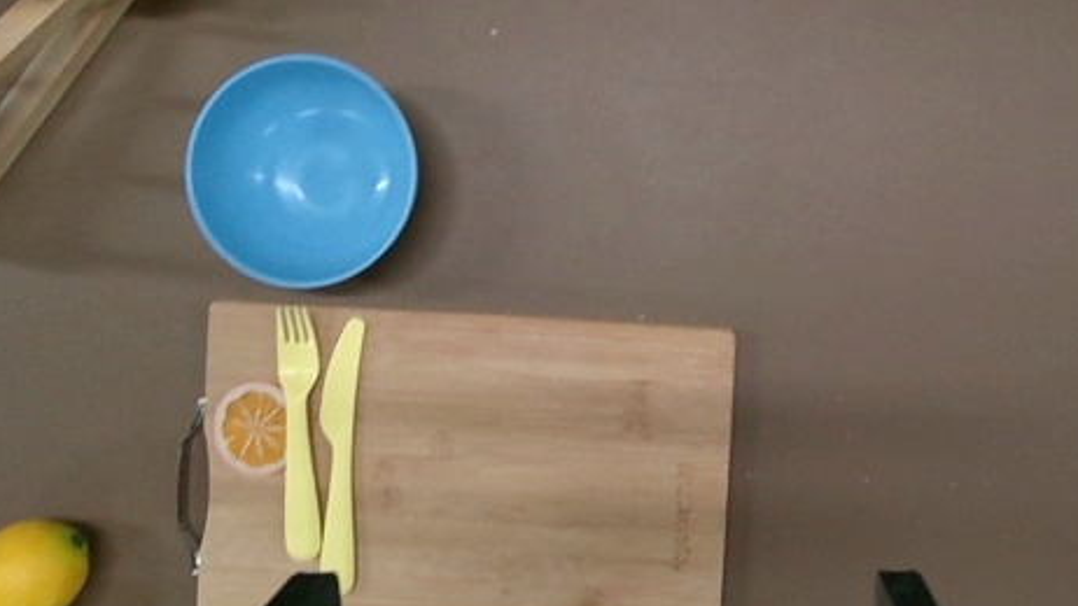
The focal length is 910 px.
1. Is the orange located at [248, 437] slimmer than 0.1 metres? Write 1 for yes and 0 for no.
1
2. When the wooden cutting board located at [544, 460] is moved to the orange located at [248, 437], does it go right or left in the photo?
Left.
